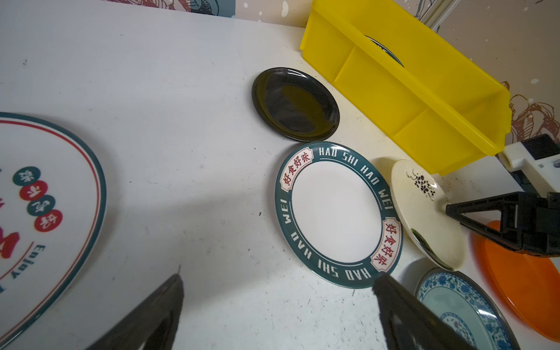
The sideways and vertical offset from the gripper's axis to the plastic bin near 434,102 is 9 inches to the right and 2 inches up.
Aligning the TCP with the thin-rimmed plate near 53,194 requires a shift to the left.
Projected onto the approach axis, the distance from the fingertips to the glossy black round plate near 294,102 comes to 11 inches.
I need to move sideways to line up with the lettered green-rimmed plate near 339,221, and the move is 3 inches to the right.
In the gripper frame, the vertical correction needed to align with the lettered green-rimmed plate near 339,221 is 3 inches down.
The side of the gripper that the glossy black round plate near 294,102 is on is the right.
